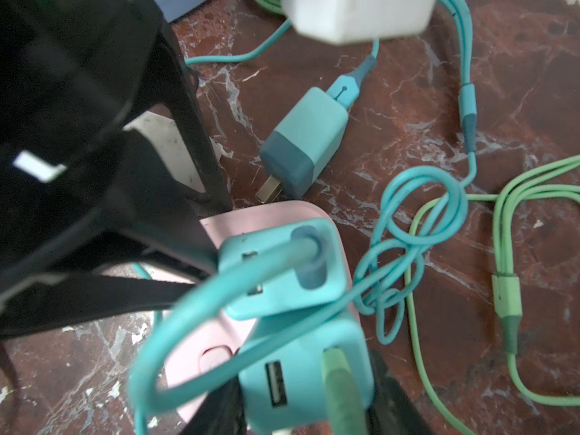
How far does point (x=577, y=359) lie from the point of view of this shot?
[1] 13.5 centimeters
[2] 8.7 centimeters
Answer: 1
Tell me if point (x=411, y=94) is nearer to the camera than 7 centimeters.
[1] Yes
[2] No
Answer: 2
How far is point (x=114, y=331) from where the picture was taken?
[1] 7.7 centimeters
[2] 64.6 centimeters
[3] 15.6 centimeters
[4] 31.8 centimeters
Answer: 3
